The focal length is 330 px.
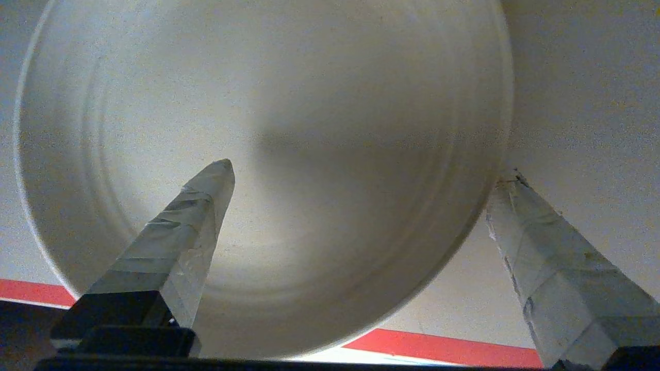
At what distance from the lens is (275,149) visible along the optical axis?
14.9 cm

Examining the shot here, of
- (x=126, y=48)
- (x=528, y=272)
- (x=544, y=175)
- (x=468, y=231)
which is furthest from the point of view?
(x=126, y=48)

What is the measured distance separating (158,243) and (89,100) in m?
0.118

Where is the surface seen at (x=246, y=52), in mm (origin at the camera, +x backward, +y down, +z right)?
(-156, -63, -41)

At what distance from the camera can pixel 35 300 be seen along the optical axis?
16.7 centimetres

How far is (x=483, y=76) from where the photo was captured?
12.1 centimetres

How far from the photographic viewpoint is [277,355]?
11.3cm

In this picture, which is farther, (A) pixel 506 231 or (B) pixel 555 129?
(B) pixel 555 129

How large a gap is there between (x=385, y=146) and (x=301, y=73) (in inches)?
2.01

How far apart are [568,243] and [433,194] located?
52 mm

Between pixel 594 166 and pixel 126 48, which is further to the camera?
pixel 126 48

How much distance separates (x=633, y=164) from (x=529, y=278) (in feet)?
0.254

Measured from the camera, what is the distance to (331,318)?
121 mm

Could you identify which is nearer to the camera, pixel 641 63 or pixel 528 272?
pixel 528 272

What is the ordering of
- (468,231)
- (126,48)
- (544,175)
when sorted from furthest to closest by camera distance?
(126,48) > (544,175) > (468,231)

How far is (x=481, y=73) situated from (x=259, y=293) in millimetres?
123

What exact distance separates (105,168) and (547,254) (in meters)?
0.180

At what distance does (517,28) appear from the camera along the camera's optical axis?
0.137 m

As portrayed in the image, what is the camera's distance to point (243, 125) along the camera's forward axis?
153 mm

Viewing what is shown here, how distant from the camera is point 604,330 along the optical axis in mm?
63

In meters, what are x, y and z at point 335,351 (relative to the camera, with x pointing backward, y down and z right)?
(-0.137, 0.068, 0.001)

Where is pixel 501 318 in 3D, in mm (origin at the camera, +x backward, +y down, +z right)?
(-126, 50, 64)

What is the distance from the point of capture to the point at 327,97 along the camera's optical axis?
147 mm
